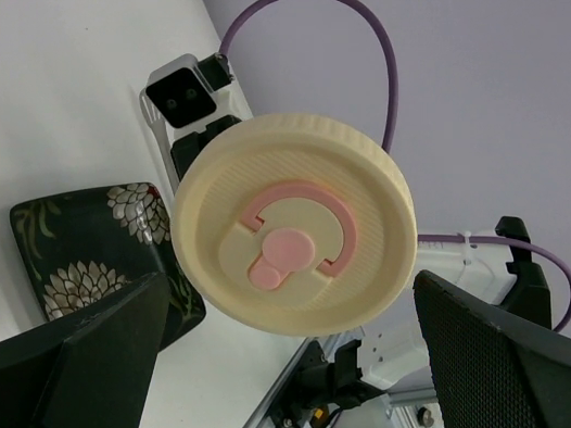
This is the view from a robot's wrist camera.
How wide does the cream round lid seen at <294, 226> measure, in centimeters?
11.0 centimeters

